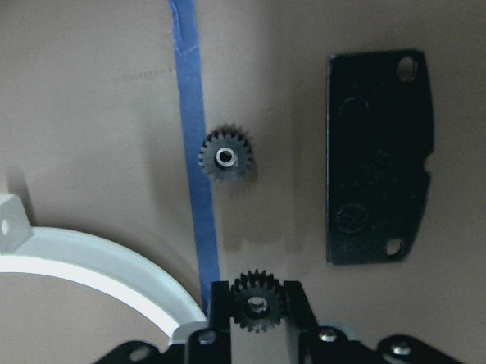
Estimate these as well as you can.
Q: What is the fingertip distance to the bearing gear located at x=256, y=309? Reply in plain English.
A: The separation between the fingertips and the bearing gear located at x=256, y=309 measures 1.6 cm.
